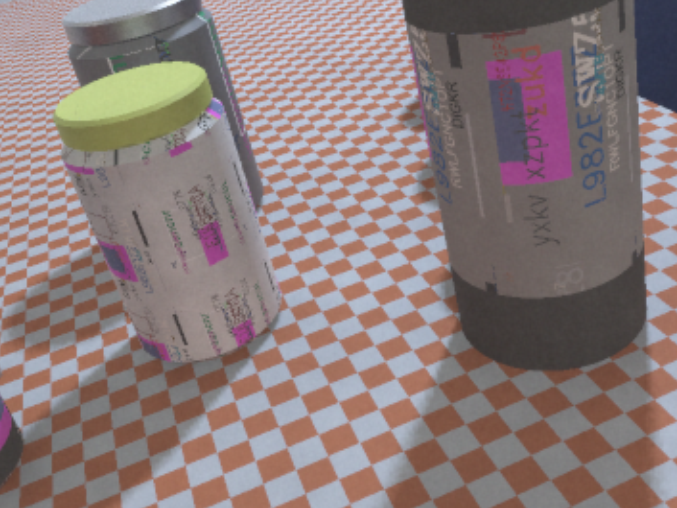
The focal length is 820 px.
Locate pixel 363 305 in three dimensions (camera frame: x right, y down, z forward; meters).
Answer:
(0.013, 0.027, 0.431)

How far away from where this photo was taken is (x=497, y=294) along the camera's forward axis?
0.346m

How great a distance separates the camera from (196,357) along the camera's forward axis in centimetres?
41.2

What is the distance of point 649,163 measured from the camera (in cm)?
48.9

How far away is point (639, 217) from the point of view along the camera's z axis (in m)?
0.341

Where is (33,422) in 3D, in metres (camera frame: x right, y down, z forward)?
(-0.149, 0.082, 0.410)

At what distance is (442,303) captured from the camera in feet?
1.368

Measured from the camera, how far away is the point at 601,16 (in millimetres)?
281

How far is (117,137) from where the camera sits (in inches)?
13.88

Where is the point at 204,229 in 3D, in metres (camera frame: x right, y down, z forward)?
(-0.062, -0.012, 0.381)

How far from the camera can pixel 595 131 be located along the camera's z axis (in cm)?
30.0

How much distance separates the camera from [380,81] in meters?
0.711
